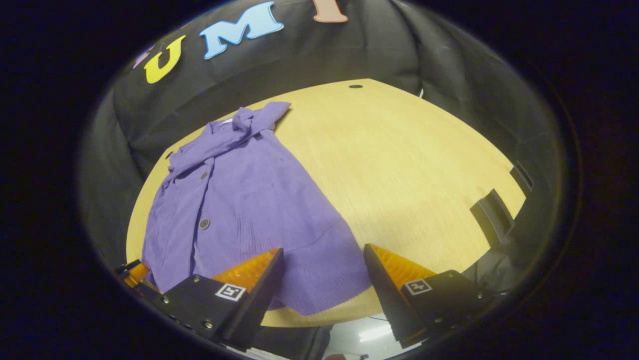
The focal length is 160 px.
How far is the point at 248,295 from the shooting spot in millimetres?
63

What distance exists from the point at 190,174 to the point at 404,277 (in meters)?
0.394

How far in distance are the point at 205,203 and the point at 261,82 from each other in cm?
59.1

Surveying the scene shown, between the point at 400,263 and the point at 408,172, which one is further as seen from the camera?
the point at 408,172

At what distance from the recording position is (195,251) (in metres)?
0.145

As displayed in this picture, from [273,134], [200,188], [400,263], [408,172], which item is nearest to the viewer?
[400,263]

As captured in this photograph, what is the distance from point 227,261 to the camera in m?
0.136

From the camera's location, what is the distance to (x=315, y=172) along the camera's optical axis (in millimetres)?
213

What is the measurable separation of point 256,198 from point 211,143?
234 mm

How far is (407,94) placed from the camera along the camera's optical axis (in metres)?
0.367

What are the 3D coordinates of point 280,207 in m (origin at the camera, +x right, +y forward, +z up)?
(-0.045, 0.177, -0.031)

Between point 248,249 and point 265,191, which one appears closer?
point 248,249

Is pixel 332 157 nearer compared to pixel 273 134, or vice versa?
pixel 332 157

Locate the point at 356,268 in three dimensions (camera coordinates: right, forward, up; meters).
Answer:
(0.032, 0.124, -0.086)

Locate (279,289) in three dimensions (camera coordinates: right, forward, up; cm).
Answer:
(-3.7, 11.4, -11.0)

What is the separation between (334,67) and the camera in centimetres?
50.5

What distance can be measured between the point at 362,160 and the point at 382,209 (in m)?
0.086

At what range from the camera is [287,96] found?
51.3 centimetres

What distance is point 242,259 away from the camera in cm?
13.8

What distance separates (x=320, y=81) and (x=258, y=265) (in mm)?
724

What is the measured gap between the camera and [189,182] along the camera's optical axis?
248 millimetres

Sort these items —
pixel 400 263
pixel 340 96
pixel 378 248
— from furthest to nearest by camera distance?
pixel 340 96, pixel 378 248, pixel 400 263

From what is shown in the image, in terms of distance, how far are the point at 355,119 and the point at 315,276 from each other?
304mm
